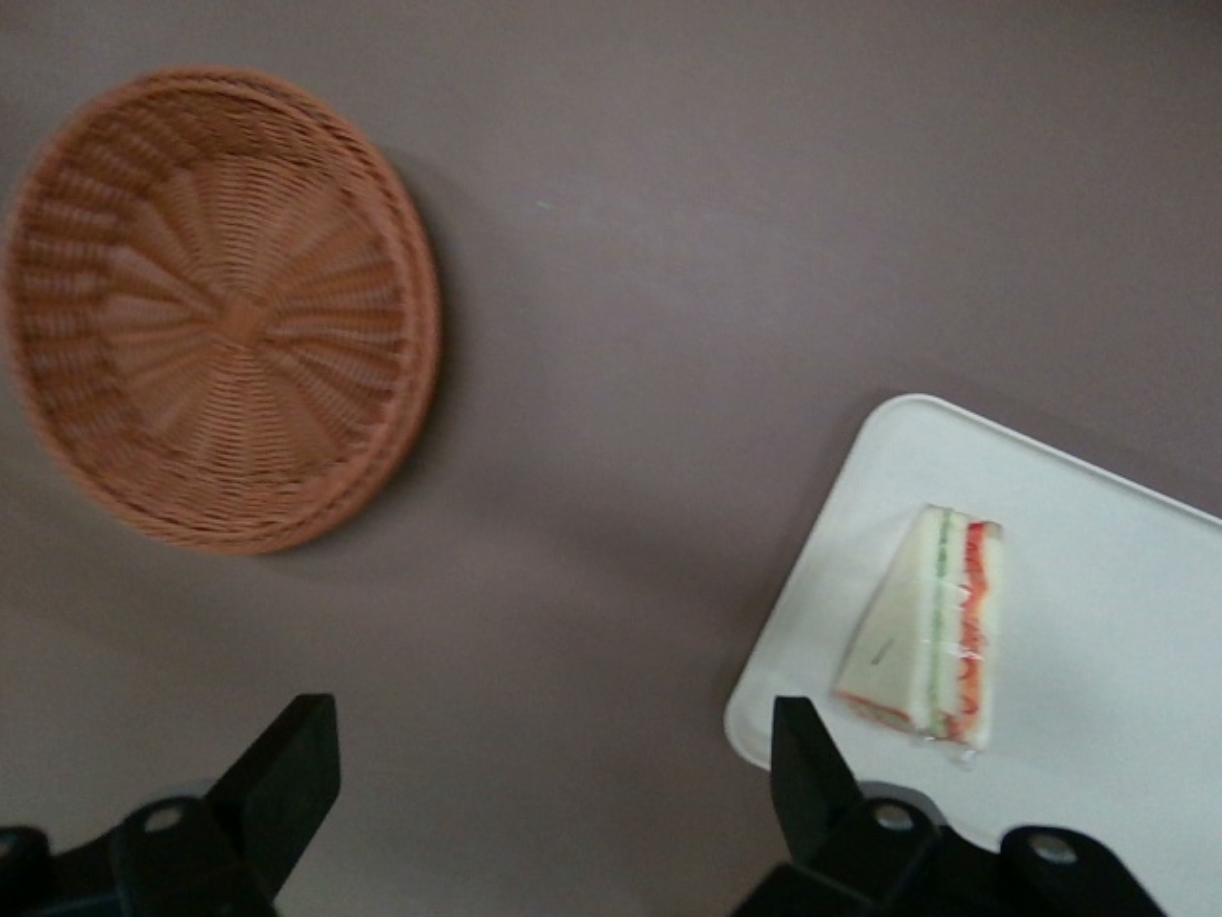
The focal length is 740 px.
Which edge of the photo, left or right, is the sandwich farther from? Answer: left
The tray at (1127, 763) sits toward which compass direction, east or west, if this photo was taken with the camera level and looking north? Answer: east
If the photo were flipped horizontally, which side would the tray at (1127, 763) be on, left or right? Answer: left
